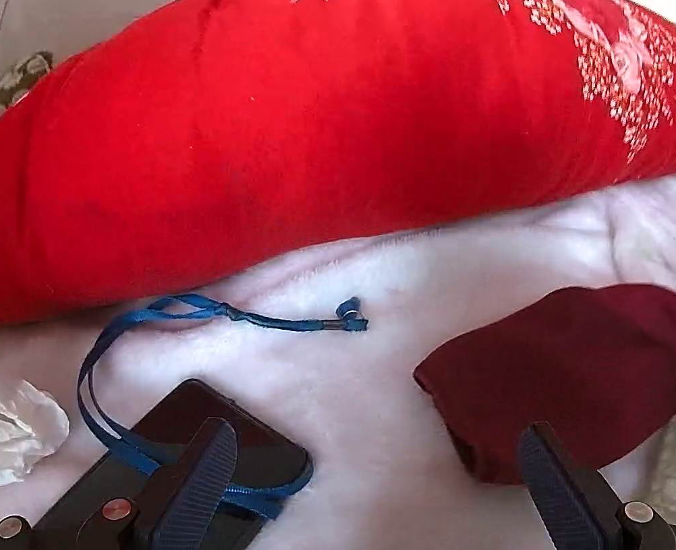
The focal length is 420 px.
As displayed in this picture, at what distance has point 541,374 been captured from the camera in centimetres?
16.4

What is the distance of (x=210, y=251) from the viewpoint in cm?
18.2

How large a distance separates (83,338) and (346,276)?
156 millimetres

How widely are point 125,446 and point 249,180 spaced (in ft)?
0.412

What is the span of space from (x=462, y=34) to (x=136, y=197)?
157 millimetres

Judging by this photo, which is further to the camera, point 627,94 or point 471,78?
point 627,94

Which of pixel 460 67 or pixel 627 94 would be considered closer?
pixel 460 67

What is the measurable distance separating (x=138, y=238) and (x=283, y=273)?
0.302 feet

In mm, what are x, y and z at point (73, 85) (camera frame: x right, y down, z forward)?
(-116, -85, 140)

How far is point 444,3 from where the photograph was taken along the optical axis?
0.163m

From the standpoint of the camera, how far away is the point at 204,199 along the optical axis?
0.528 feet

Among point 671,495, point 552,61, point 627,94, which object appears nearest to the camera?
point 671,495

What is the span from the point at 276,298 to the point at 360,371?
0.208ft

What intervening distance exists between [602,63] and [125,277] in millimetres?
298

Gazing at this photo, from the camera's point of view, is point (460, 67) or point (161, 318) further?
point (161, 318)

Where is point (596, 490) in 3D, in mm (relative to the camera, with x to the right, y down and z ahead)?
(55, 45, 67)

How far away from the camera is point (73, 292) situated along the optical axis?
0.172 meters

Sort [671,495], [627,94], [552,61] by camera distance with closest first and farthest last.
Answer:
1. [671,495]
2. [552,61]
3. [627,94]

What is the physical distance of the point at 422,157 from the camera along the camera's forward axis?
0.178 meters

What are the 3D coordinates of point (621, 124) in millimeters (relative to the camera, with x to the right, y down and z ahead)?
(187, -109, 219)

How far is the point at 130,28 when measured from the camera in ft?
0.500

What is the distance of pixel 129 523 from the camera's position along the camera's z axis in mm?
63

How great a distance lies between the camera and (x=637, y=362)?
0.505ft
